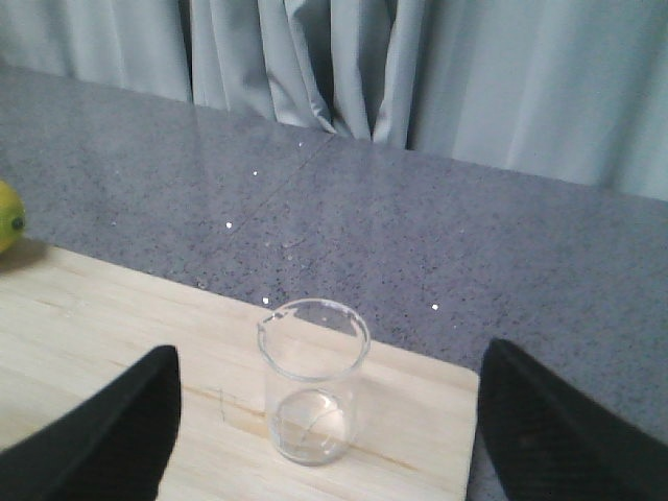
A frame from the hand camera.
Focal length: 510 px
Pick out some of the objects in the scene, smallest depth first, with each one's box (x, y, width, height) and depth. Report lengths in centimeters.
- yellow green fruit: [0, 180, 25, 73]; 32.7 cm
- light blue curtain: [0, 0, 668, 200]; 49.7 cm

